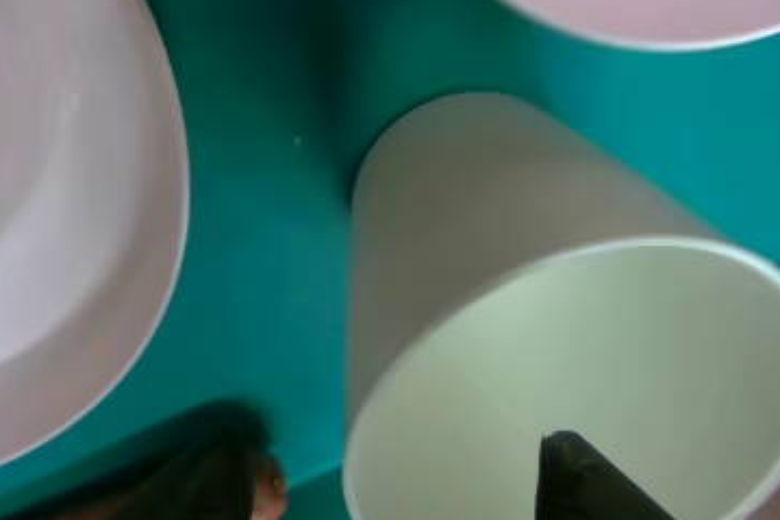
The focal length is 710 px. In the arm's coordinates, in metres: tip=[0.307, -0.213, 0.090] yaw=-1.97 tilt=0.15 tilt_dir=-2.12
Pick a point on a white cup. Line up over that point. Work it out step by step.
White cup: at (485, 227)
Where the gripper would land: (379, 397)
Gap right in the picture ≈ 0.018 m
Gap up in the picture ≈ 0.021 m
Picture right, in the arm's axes = (cos(yaw), sin(yaw)) = (cos(-1.97), sin(-1.97)) = (-0.389, -0.921)
Picture up, in the arm's axes = (-sin(yaw), cos(yaw)) = (0.921, -0.389)
Move = gap right · picture right + gap up · picture up = 0.018 · (-0.389, -0.921) + 0.021 · (0.921, -0.389) = (0.012, -0.025) m
Goal = tip + move = (0.307, -0.213) + (0.012, -0.025) = (0.319, -0.238) m
Distance to move = √(0.012² + (-0.025)²) = 0.028 m
Lined up to begin with (within 0.02 m)? 0.028 ≥ 0.02, so no
